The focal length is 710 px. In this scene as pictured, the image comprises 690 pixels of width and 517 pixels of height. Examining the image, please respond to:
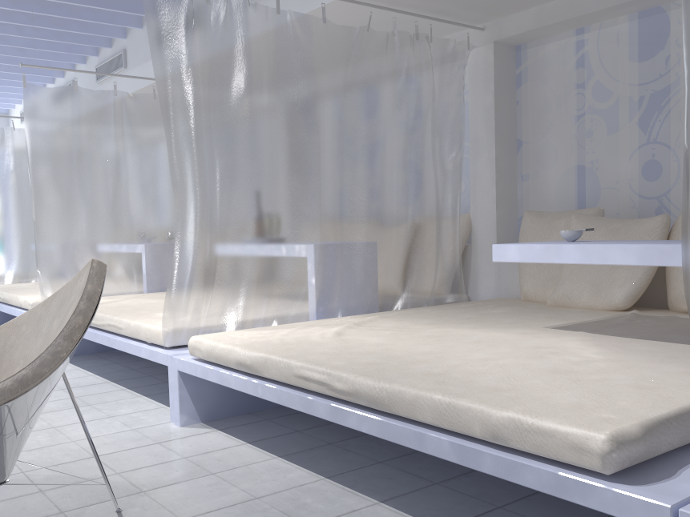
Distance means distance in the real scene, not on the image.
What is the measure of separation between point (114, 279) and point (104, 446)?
2.56 m

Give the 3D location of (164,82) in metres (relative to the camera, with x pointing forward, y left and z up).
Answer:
(3.05, 0.77, 0.75)

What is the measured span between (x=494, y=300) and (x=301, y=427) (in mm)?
1501

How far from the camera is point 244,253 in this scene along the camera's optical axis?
10.6ft

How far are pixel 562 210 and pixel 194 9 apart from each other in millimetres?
2274

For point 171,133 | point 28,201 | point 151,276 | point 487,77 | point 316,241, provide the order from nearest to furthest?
point 171,133 < point 316,241 < point 487,77 < point 151,276 < point 28,201

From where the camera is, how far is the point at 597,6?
142 inches

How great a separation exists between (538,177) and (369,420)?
2.62m

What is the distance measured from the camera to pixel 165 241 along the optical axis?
5.34 m

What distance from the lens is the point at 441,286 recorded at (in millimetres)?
4096

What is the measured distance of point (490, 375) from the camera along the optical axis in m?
1.97

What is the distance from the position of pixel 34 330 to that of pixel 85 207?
120 inches

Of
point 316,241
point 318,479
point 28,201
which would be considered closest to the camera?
point 318,479

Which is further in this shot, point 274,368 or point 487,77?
point 487,77

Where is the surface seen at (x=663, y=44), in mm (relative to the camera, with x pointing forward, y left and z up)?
(3553, -1581, 1062)

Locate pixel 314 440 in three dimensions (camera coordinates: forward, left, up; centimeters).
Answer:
(276, 12, -71)

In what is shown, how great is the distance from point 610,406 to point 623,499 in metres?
0.29

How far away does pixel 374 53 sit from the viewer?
12.1 ft

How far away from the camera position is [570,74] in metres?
3.98

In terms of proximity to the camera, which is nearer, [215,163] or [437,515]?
[437,515]

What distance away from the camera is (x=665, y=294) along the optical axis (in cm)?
339

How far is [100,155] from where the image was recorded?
5.06 meters

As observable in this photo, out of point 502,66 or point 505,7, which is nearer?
point 505,7
